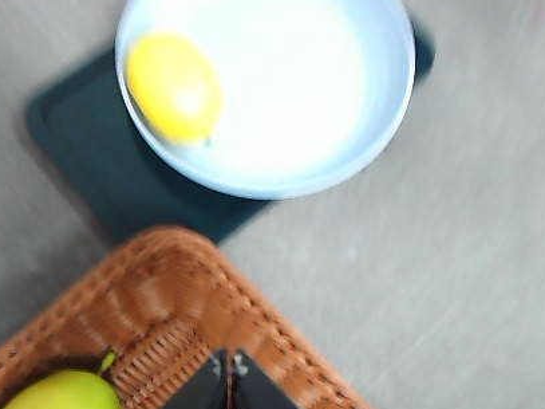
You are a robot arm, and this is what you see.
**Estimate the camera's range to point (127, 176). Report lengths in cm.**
41.9 centimetres.

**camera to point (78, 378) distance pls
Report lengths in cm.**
30.9 centimetres.

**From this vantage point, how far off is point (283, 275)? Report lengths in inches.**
16.0 inches.

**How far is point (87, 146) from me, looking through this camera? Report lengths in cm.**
42.4 centimetres.

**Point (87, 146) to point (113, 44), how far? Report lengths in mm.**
84 millimetres.

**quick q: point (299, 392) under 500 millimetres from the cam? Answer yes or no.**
Yes.

